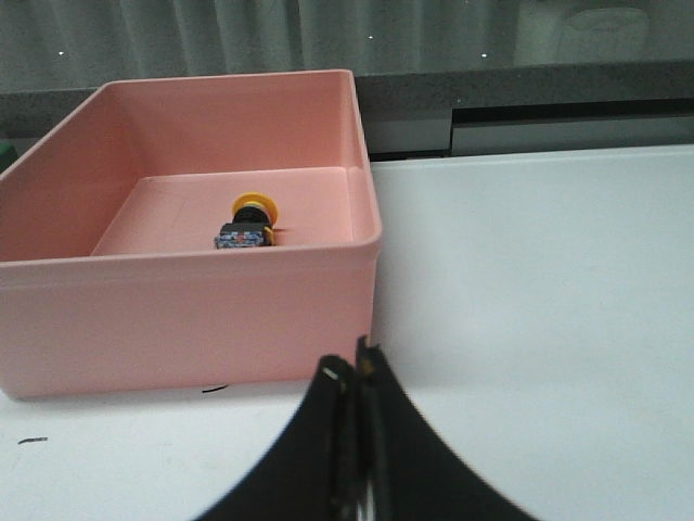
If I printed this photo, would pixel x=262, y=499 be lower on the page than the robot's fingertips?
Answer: yes
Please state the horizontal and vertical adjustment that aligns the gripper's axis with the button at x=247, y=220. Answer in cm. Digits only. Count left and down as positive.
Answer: [8.3, 6.0]
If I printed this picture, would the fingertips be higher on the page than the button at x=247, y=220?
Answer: no
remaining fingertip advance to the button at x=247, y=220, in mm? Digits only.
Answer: 313
